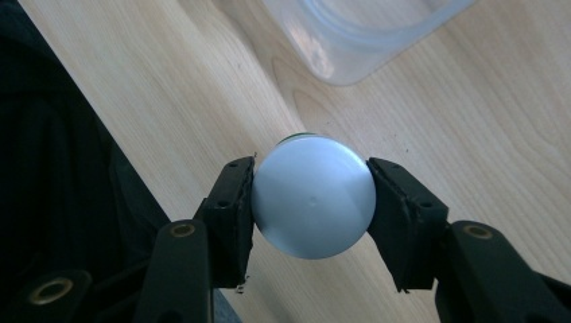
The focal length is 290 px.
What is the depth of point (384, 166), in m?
0.094
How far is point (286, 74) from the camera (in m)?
0.214
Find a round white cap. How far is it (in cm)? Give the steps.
Pixel: (313, 195)
Endpoints: (313, 135), (313, 259)
Size in pixels = 259 - 135 = 124 px
True size ~ 3.7 cm
Distance from the camera = focal length * true size / size in pixels = 290 * 3.7 / 124 = 8.7 cm
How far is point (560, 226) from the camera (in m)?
0.210
